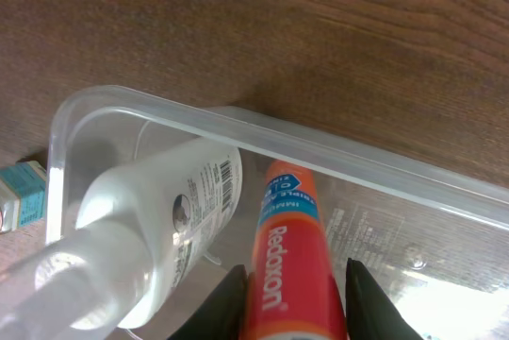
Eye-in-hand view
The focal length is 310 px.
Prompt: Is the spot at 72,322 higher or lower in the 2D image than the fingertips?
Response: In the 2D image, the spot at 72,322 appears lower than the fingertips.

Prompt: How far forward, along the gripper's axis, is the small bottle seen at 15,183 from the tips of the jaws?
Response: 9.7 centimeters more.

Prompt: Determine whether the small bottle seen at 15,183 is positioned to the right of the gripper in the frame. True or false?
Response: False.

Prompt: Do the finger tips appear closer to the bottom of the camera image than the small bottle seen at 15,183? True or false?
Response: True.

